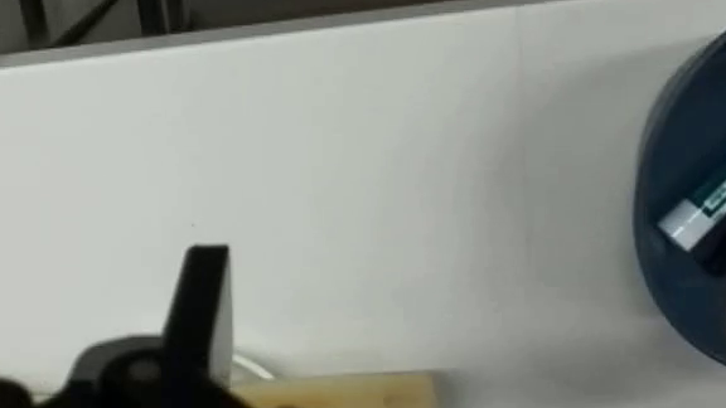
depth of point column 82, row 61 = 0.387 metres
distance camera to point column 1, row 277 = 0.415 metres
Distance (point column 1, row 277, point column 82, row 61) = 0.109 metres
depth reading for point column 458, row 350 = 0.457 metres
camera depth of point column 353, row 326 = 0.445 metres
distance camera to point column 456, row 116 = 0.417 metres
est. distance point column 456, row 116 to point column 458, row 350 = 0.118 metres
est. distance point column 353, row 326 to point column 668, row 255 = 0.146 metres
